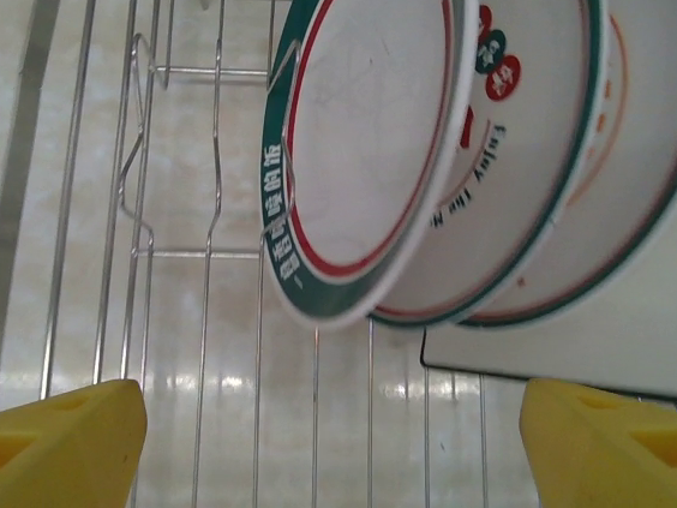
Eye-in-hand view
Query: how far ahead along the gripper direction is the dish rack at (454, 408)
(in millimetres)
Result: 131 millimetres
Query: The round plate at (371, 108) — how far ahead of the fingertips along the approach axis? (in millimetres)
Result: 117 millimetres
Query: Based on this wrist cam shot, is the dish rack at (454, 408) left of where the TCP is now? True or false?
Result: false
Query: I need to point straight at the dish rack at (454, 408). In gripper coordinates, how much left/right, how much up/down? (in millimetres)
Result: 72 millimetres to the right, 144 millimetres down
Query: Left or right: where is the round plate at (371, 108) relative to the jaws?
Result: right
